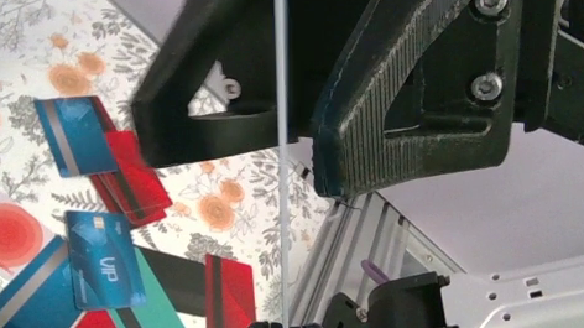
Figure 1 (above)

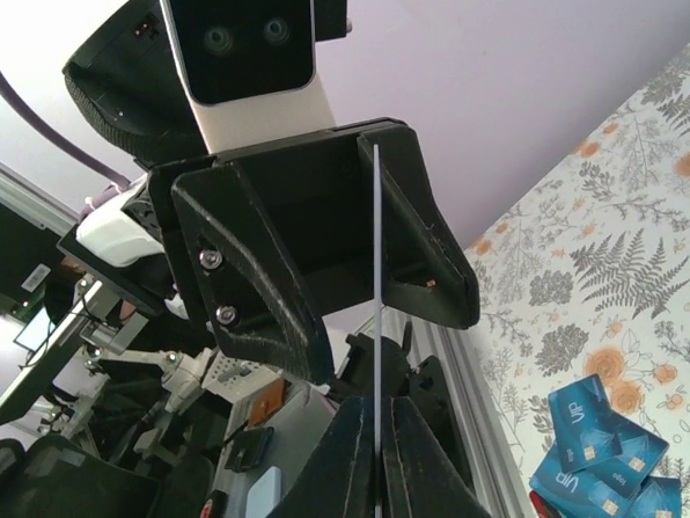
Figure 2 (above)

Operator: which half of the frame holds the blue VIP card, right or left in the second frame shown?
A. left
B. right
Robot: B
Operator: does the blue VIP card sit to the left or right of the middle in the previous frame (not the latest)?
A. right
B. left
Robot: B
